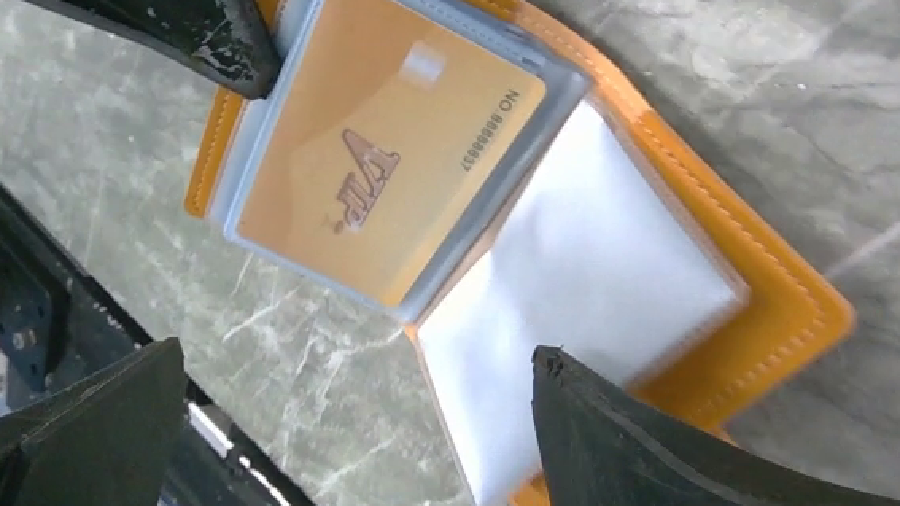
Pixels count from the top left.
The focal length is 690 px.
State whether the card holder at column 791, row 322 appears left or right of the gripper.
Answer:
Pretty sure it's right.
